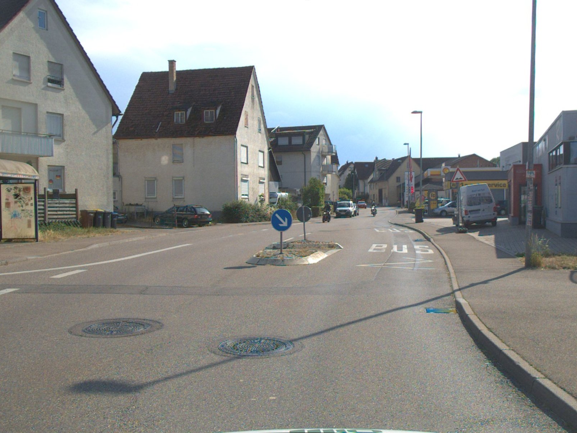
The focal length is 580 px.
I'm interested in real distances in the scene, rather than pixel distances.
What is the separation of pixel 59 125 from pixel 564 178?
25.3m

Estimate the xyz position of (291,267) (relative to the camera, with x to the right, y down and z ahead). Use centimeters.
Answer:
(7, 124, 1479)

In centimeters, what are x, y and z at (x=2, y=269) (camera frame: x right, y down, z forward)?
(-688, 121, 1422)

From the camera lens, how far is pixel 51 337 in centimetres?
708

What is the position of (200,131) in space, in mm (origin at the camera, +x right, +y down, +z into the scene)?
(-7075, -6507, 47052)

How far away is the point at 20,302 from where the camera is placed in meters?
9.49

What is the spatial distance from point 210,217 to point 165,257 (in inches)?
962

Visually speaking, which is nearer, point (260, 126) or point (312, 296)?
point (312, 296)

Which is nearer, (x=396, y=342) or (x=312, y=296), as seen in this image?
(x=396, y=342)

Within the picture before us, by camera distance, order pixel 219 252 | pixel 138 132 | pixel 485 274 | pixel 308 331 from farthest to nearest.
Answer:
pixel 138 132
pixel 219 252
pixel 485 274
pixel 308 331

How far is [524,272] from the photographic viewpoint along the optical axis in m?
13.3

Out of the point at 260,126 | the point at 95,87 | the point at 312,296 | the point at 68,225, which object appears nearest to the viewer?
the point at 312,296

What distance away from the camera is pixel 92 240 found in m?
23.4

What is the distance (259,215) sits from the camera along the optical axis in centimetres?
4681

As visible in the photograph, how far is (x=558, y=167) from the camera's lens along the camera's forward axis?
944 inches

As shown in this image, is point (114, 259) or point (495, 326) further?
point (114, 259)

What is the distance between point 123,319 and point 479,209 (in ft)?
92.6

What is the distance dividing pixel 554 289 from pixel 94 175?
28.6 m

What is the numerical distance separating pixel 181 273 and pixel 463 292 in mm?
6419

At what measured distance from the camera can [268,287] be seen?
37.4 ft

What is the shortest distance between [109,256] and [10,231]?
6.01 metres

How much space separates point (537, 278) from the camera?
12146 millimetres

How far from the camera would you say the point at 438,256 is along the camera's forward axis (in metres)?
18.2
